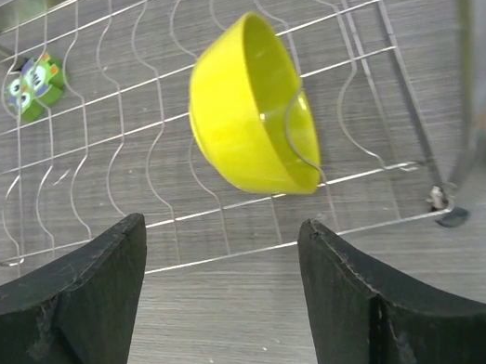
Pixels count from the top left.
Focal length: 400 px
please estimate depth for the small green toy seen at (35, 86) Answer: 42.2 cm
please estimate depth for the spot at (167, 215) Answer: 35.3 cm
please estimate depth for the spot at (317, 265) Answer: 11.8 cm
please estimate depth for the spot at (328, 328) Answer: 10.6 cm
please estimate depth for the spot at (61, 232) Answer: 38.9 cm
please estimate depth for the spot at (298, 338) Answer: 29.7 cm
